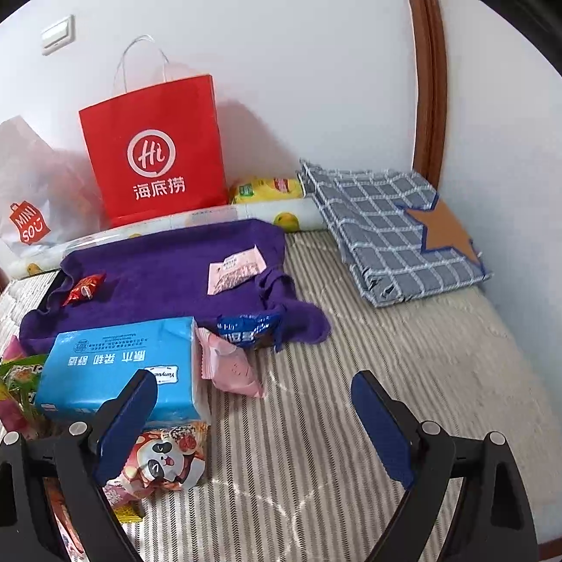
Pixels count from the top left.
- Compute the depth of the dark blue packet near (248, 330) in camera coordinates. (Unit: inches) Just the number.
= 9.3
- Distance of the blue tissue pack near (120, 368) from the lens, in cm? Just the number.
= 18.6
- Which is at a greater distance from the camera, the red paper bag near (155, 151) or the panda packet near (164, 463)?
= red paper bag
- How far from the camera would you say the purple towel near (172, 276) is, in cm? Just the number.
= 36.0
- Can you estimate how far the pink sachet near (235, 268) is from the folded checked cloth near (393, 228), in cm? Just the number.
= 25.3
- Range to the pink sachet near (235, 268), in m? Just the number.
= 0.326
